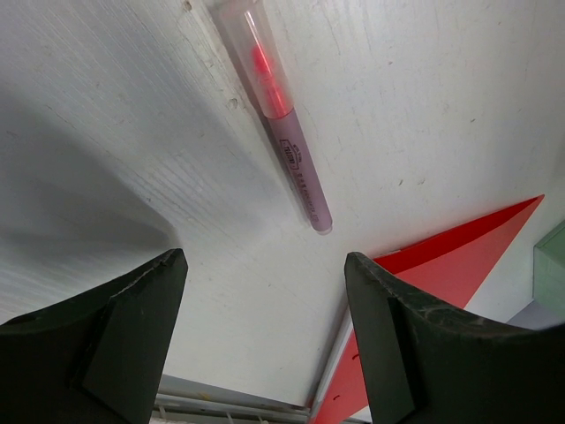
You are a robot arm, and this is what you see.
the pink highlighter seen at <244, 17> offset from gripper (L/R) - left by 0.5 cm
